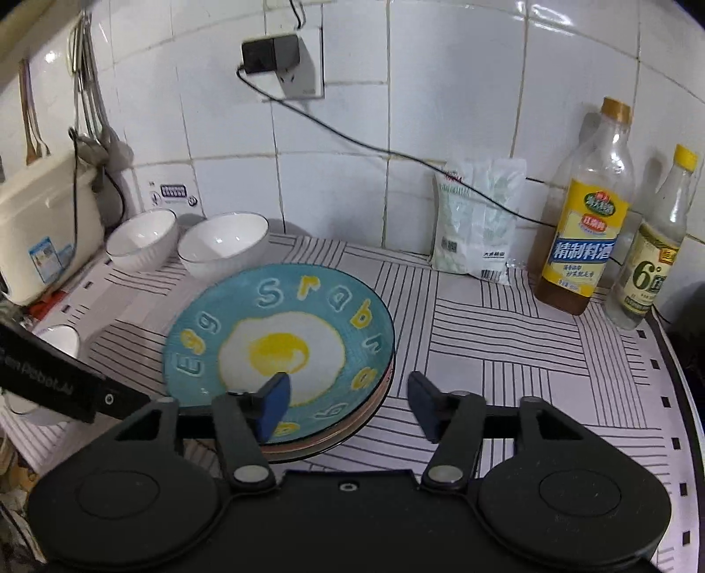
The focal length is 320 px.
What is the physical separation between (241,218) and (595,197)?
1.394 feet

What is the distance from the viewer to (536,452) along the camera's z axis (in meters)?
0.059

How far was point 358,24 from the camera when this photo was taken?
0.266 meters

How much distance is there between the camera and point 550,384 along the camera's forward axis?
27.2 cm

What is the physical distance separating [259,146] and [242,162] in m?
0.039

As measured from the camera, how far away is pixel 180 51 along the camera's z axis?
1.026 ft

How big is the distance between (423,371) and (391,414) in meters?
0.055

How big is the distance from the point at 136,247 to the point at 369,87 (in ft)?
1.329

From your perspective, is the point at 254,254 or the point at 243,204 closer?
the point at 254,254

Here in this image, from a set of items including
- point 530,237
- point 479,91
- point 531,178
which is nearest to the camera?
point 479,91

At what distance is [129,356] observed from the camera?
0.307 metres

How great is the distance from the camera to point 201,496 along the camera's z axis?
0.156 feet

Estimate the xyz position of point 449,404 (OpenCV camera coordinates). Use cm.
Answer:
(3.1, 3.0, 9.5)

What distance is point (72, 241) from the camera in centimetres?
40.2

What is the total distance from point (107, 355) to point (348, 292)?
0.287m

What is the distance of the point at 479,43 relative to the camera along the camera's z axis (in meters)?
0.249

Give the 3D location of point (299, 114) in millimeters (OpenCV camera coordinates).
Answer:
(-58, -239, 358)

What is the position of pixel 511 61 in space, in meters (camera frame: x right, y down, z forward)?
(0.179, -0.266, 0.251)

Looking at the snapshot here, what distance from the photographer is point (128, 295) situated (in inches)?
15.14

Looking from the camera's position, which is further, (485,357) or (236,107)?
(236,107)

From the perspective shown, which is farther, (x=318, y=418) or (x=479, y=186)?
(x=479, y=186)

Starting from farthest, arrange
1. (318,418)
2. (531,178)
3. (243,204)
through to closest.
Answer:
1. (243,204)
2. (531,178)
3. (318,418)

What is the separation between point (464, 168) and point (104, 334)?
47.7 centimetres
